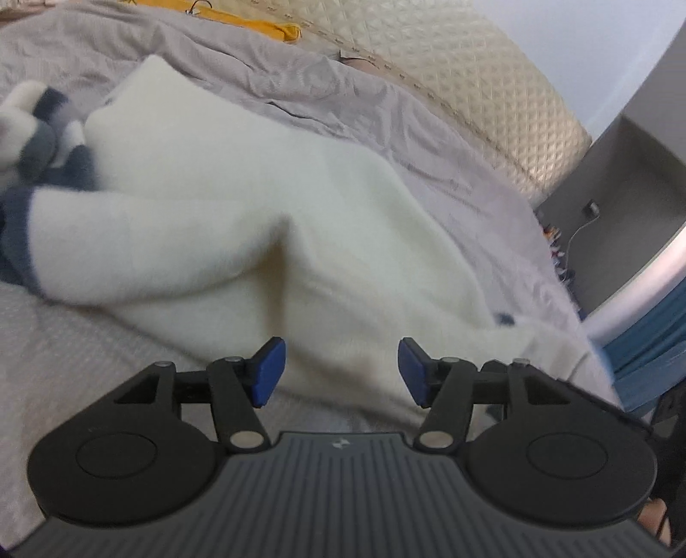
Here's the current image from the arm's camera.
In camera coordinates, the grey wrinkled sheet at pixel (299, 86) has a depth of 57.9 centimeters.
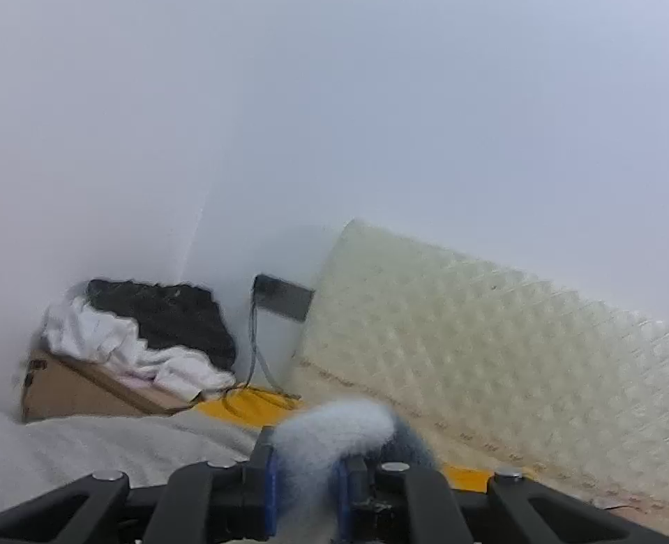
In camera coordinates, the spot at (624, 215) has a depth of 112.7 centimeters.
